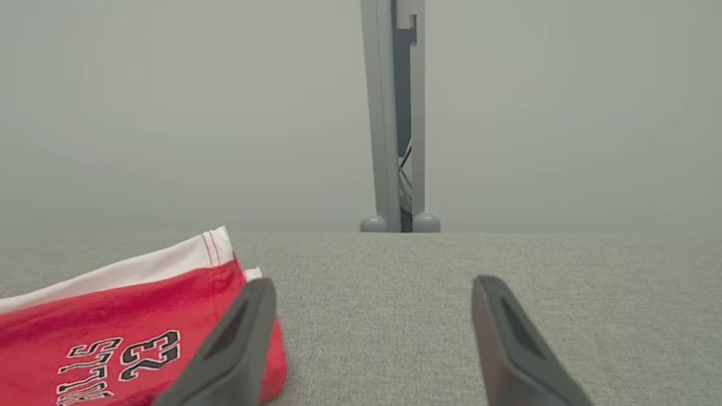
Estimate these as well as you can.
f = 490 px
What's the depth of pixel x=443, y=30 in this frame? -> 23.6 inches
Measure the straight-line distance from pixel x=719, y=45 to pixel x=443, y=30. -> 12.3 inches
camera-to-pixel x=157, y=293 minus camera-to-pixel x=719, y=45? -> -10.6 inches
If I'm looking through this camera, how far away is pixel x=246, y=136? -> 26.8 inches
